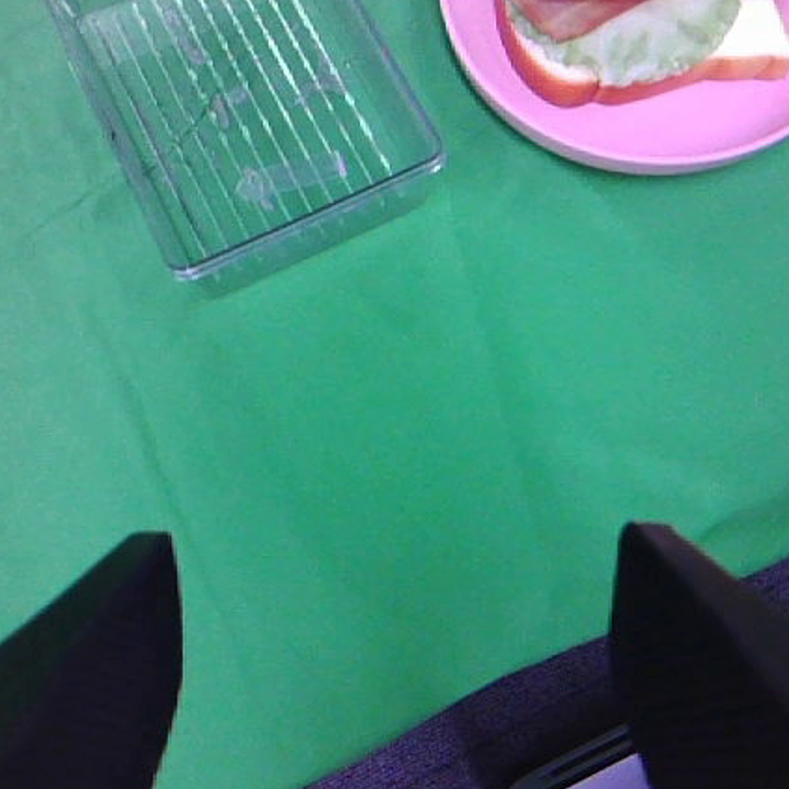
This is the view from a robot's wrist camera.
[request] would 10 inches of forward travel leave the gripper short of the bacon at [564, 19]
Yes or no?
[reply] Yes.
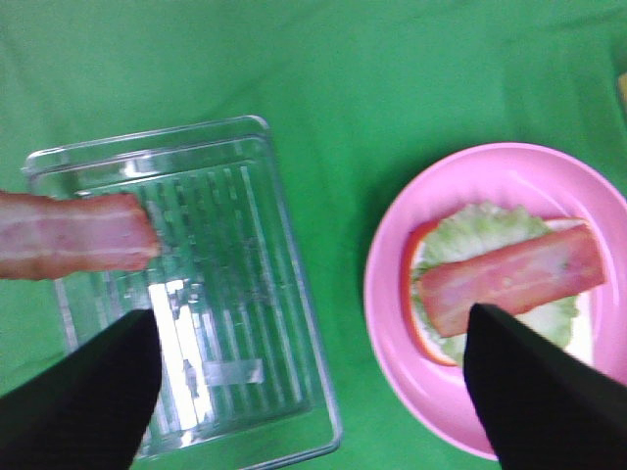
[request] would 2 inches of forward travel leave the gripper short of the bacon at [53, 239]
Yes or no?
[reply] Yes.
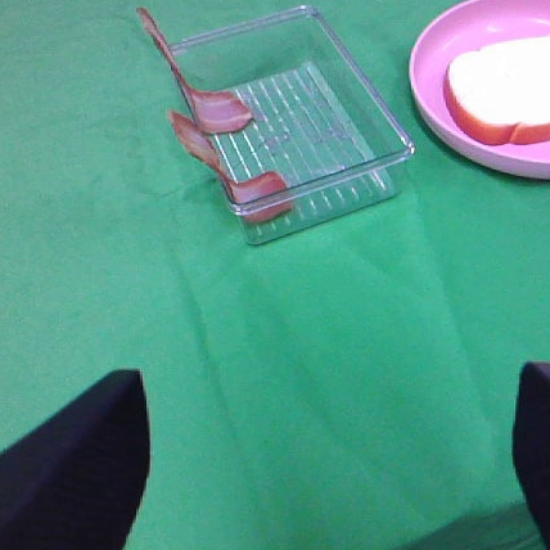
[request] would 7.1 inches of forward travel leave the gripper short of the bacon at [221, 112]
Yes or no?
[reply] Yes.
